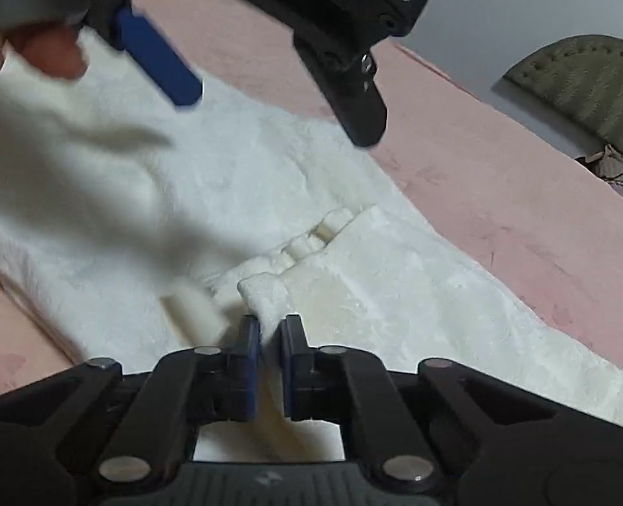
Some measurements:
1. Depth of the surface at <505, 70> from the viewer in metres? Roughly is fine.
Approximately 1.4 meters
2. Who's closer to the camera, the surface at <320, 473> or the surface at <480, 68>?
The surface at <320, 473>
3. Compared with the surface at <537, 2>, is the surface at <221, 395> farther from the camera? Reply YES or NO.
NO
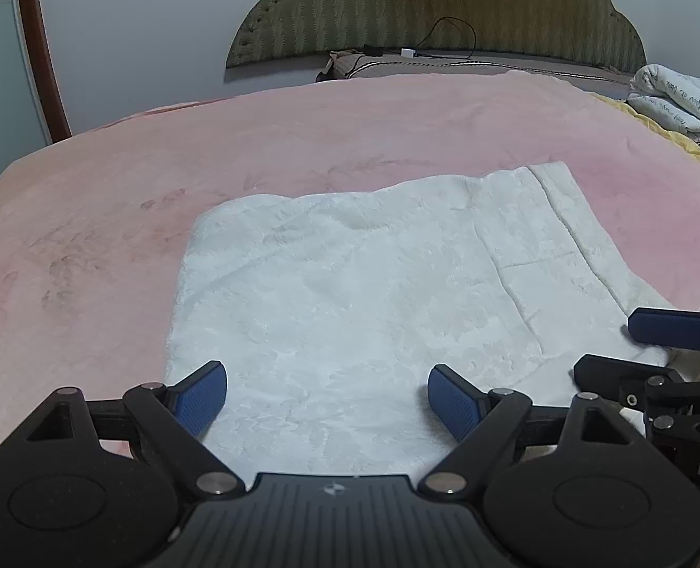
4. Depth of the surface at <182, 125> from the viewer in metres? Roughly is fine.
Approximately 0.6 meters
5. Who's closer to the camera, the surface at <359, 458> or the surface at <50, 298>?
The surface at <359, 458>
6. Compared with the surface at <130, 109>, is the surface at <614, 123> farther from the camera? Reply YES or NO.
NO
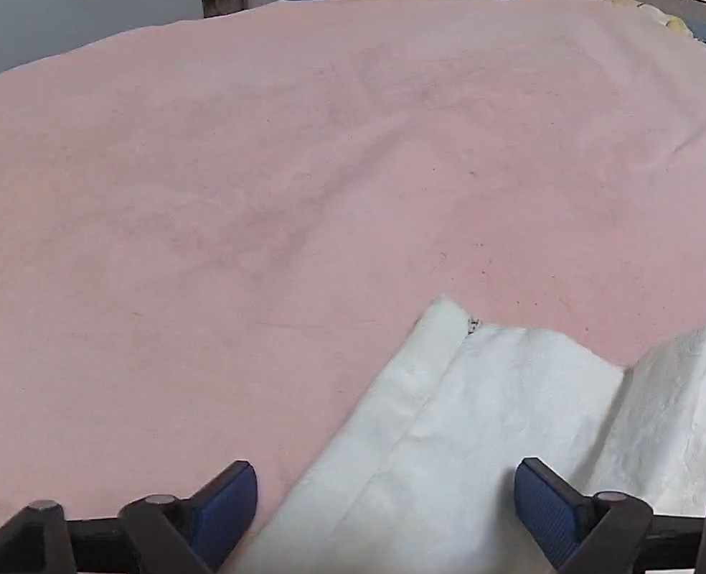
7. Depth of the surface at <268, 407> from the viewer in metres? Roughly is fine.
Approximately 0.2 meters
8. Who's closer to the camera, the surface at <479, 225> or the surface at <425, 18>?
The surface at <479, 225>
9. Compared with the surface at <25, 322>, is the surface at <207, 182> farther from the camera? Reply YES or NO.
YES
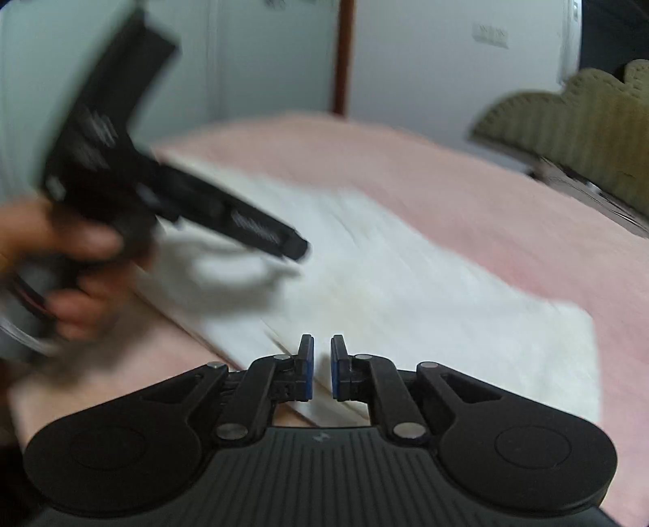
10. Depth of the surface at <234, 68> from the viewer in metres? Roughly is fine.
Approximately 1.0 meters
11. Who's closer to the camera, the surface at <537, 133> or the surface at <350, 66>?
The surface at <537, 133>
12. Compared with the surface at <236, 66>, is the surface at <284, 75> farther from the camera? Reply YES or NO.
YES
